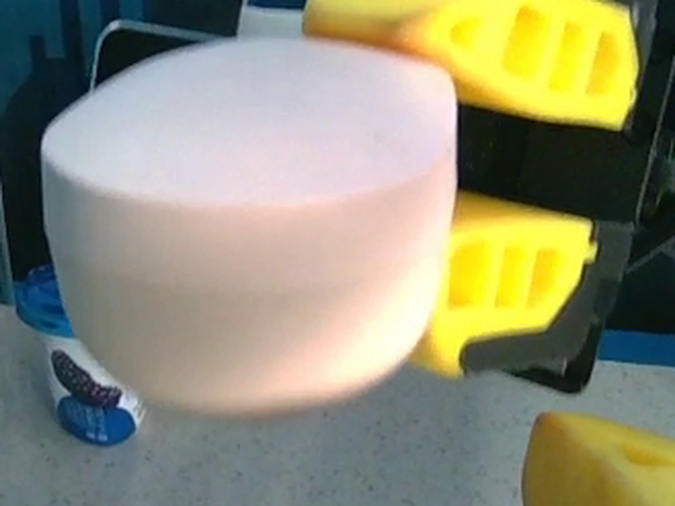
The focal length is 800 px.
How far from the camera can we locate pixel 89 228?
0.217 feet

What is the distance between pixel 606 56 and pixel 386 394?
0.50 metres

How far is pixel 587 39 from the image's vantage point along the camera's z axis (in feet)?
0.41

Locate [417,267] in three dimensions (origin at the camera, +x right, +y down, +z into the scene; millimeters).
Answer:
(7, 1, 75)

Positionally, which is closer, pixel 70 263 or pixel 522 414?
pixel 70 263

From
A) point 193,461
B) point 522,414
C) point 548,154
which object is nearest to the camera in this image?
point 548,154

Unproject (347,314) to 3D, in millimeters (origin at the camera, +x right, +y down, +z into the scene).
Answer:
(1, 5, 70)

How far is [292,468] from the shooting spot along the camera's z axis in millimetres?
531

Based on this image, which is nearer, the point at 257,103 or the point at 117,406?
the point at 257,103

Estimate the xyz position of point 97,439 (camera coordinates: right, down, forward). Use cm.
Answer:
(-16.5, 12.8, 54.6)

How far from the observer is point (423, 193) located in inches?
2.87

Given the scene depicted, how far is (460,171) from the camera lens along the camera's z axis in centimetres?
17.7

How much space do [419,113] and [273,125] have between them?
16 millimetres

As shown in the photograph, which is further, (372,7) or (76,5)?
(76,5)

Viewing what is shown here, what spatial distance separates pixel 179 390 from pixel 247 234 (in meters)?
0.02

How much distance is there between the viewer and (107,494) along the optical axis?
19.77 inches

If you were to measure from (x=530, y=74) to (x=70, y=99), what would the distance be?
70.3 centimetres

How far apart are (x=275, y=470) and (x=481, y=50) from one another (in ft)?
1.50

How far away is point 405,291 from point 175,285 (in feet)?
0.07

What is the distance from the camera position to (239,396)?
0.07 m

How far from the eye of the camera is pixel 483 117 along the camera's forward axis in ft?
0.57

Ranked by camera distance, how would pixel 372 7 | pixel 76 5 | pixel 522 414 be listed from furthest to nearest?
pixel 76 5
pixel 522 414
pixel 372 7

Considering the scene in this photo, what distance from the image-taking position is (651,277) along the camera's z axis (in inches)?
27.95
